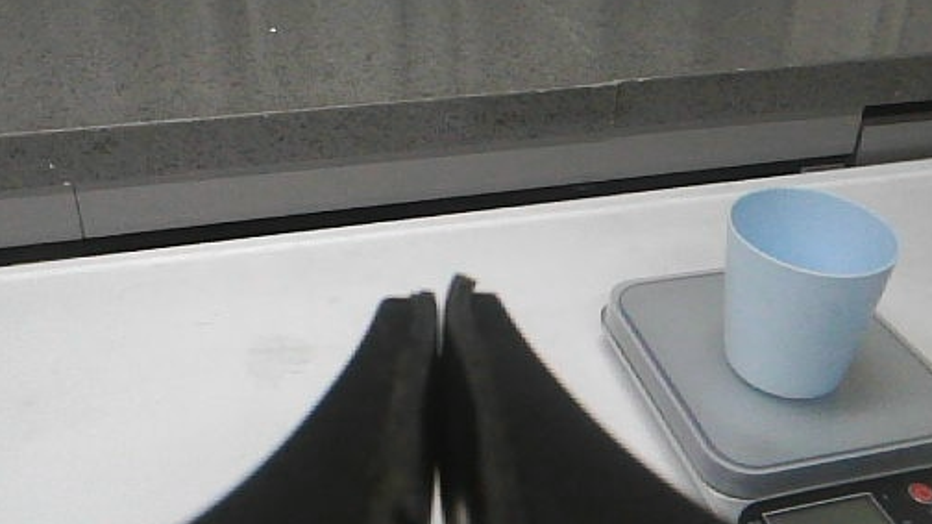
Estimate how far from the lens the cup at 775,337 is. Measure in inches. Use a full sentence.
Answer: The z-distance from the camera to the cup at 775,337 is 16.8 inches.
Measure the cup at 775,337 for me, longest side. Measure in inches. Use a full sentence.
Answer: The overall length of the cup at 775,337 works out to 3.9 inches.
